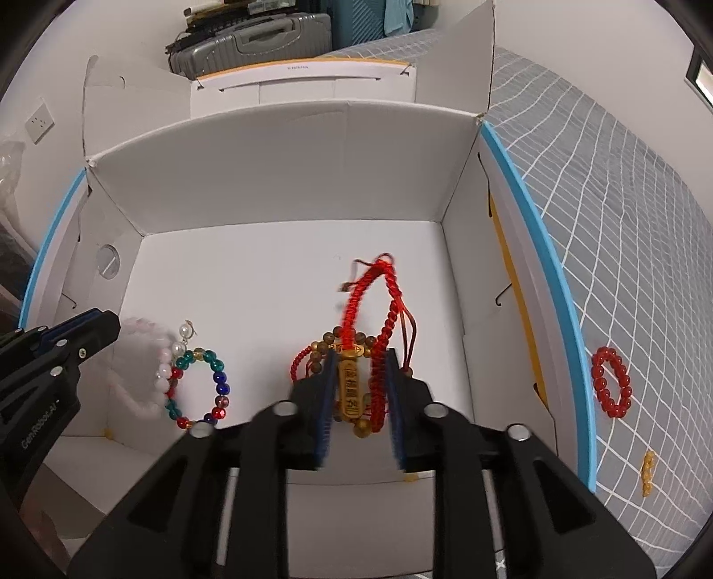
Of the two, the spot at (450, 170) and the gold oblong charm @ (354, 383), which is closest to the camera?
the gold oblong charm @ (354, 383)

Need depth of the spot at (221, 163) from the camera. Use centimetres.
17.5 cm

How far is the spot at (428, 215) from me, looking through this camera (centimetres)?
24.4 cm

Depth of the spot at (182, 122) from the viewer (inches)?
5.3 in

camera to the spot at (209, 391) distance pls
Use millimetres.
175 mm

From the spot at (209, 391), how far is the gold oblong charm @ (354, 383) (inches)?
5.3 in

